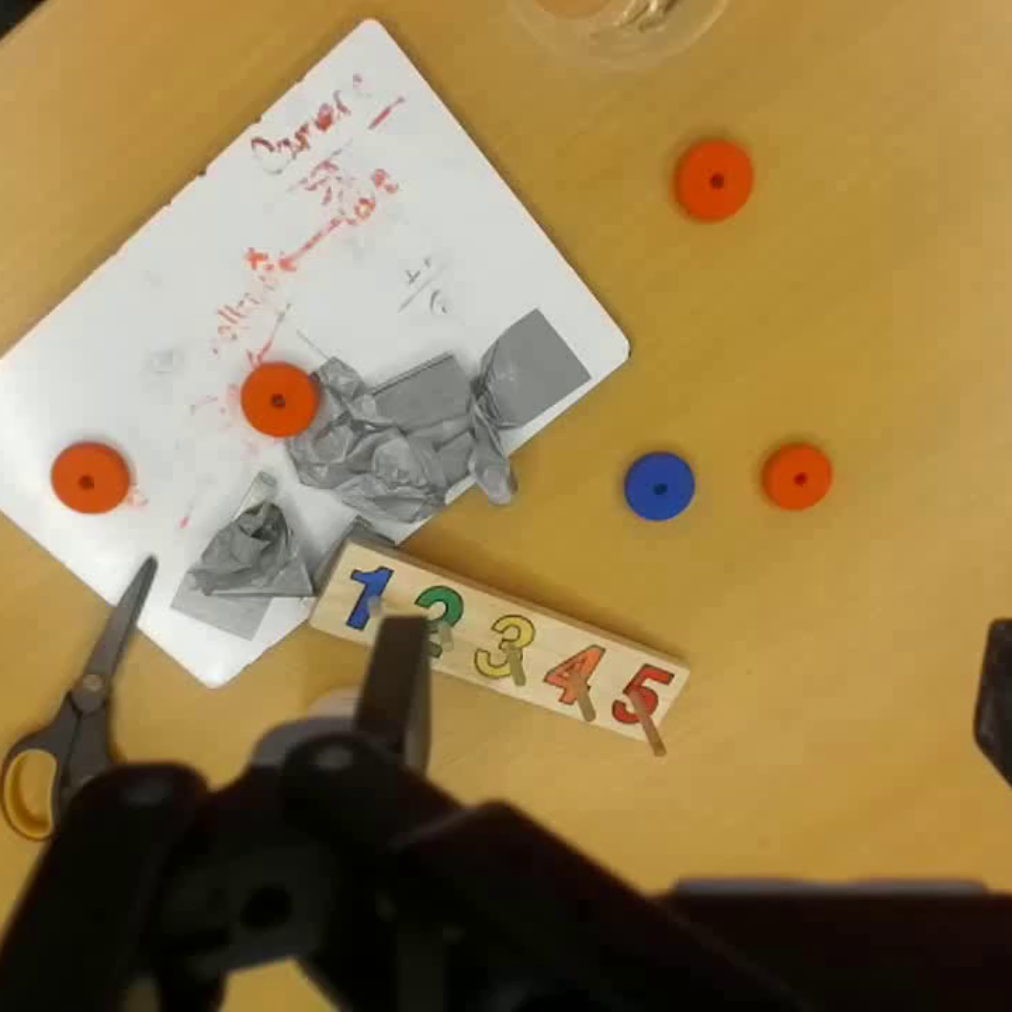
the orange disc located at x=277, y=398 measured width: 3.8 cm
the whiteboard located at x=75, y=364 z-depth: 50.9 cm
